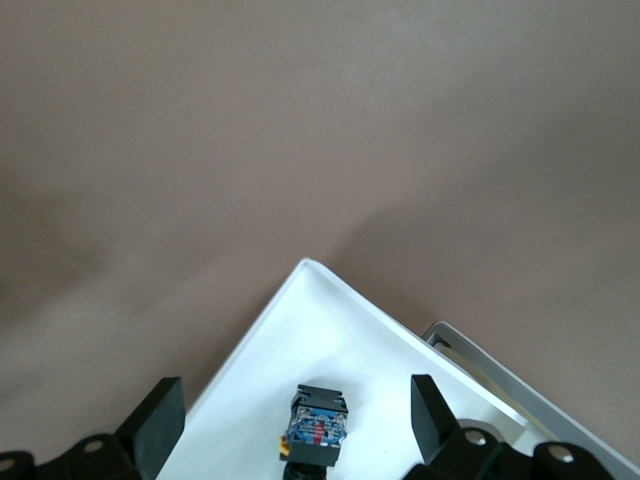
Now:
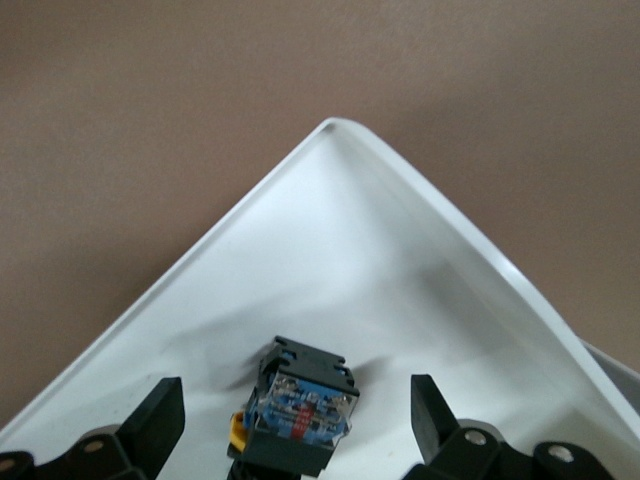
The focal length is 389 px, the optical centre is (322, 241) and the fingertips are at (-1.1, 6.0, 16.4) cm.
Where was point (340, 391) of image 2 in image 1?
[337, 411]
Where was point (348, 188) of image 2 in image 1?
[323, 293]
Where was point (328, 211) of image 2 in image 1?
[314, 307]
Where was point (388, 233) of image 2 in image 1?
[353, 316]
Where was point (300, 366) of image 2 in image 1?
[313, 400]
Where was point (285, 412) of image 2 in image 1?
[308, 428]
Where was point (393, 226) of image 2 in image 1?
[355, 312]
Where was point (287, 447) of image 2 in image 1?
[313, 449]
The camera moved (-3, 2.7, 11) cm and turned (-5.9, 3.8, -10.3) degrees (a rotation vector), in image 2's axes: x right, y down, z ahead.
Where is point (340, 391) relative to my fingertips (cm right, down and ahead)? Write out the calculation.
In image 1: (337, 411)
Lens distortion: small
Corrected for the turn = (337, 411) rotated by (5.9, -3.8, 10.3) degrees = (285, 363)
Parallax in x = 285 - 340 = -55 px
Pixels from centre = 285 - 322 = -37 px
Depth = (focal length * move right - pixels from centre * move ahead) / parallax = (389 * (-3) - (-37) * 11) / (-55) = (-1167 - (-407)) / (-55) = -760 / (-55) = 13.8 cm
Right of the camera = (x - centre x) * depth / focal length = (340 - 322) * 13.8 / 389 = 0.6 cm
Down from the camera = (y - centre y) * depth / focal length = (391 - 241) * 13.8 / 389 = 5.3 cm
From the fingertips = (right, down, depth) - fingertips = (0.6, 5.3, 13.8) - (-1.1, 6.0, 16.4) = (1.7, -0.7, -2.6) cm
Would the fingertips close on that exact spot? yes
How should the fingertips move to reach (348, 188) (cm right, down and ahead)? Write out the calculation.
In image 1: (323, 293)
Lens distortion: small
Corrected for the turn = (323, 293) rotated by (5.9, -3.8, 10.3) degrees = (292, 250)
Parallax in y = 250 - 188 = 62 px
Pixels from centre = 250 - 241 = 9 px
Depth = (focal length * move down - pixels from centre * move ahead) / parallax = (389 * 2.7 - 9 * 11) / 62 = (1050.3 - 99) / 62 = 951.3 / 62 = 15.3 cm
Right of the camera = (x - centre x) * depth / focal length = (348 - 322) * 15.3 / 389 = 1.0 cm
Down from the camera = (y - centre y) * depth / focal length = (188 - 241) * 15.3 / 389 = -2.1 cm
From the fingertips = (right, down, depth) - fingertips = (1.0, -2.1, 15.3) - (-1.1, 6.0, 16.4) = (2.1, -8.1, -1.1) cm
Would the fingertips close on that exact spot? no
